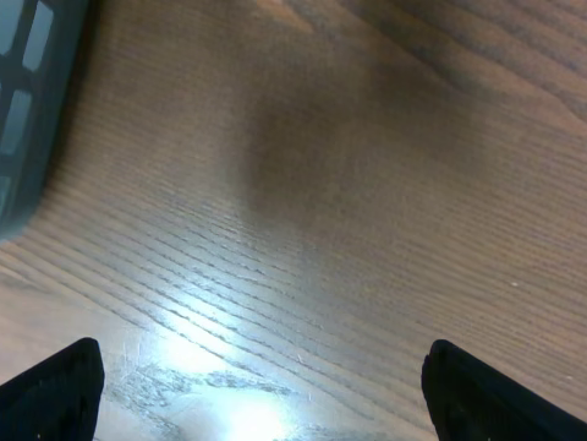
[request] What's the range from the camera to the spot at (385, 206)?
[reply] 21.3 cm
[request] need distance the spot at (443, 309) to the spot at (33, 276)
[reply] 22.5 cm
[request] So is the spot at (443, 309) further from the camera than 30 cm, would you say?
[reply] no
